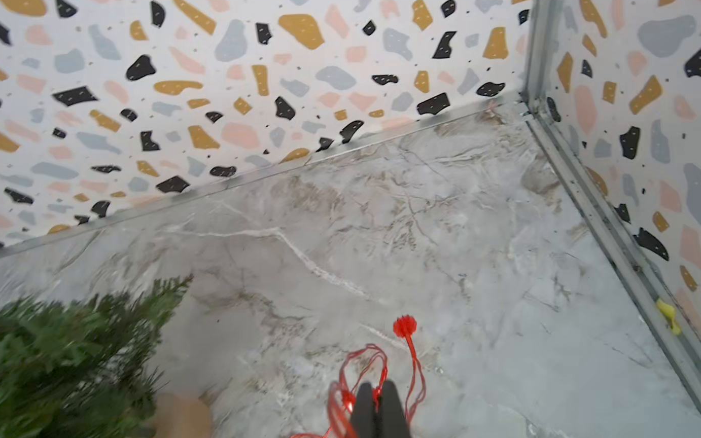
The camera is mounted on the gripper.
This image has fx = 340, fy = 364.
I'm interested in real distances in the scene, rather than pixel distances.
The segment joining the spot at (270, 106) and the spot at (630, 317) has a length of 21 inches.
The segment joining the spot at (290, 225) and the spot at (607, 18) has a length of 19 inches.
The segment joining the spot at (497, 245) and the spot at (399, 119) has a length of 11 inches.
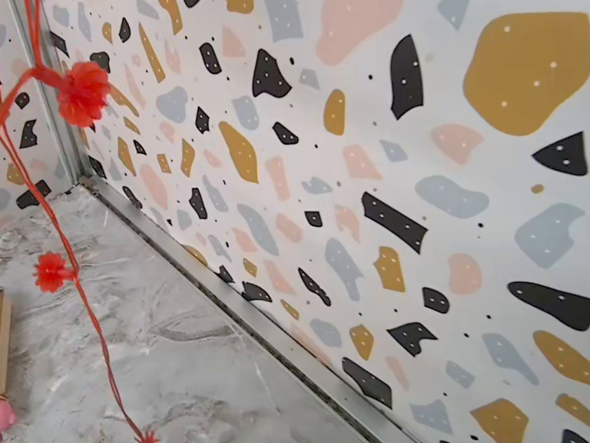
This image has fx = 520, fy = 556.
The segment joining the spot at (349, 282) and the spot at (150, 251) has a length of 11 inches.
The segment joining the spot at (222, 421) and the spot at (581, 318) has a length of 12 inches.
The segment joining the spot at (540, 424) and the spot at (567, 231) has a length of 6 inches.
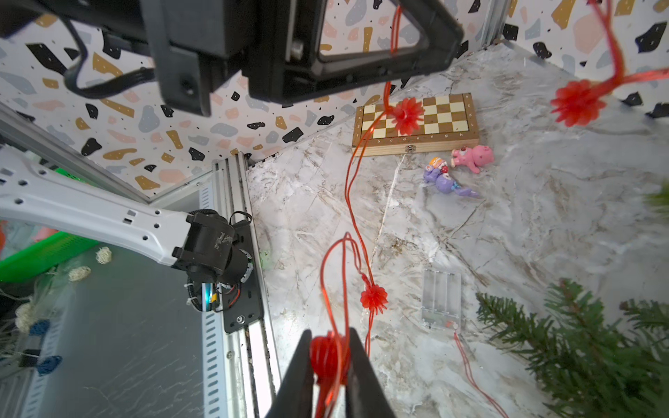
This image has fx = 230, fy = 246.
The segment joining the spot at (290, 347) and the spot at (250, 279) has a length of 5 inches.
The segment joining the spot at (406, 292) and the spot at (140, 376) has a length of 19 inches.
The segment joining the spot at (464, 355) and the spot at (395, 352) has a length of 3 inches.
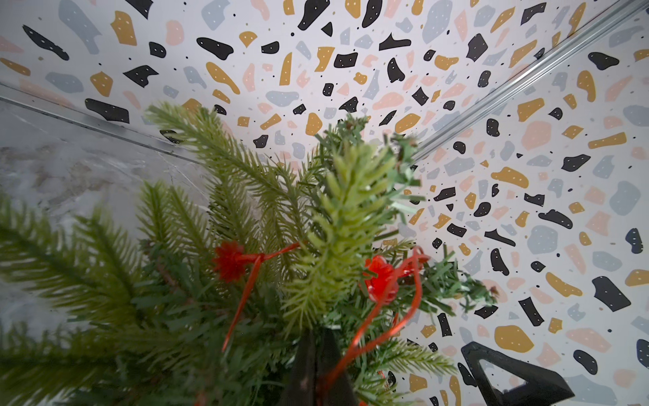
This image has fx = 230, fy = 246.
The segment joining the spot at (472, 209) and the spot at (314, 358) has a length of 26 inches.
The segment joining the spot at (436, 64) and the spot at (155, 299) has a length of 23 inches.
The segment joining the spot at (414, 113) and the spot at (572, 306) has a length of 20 inches.
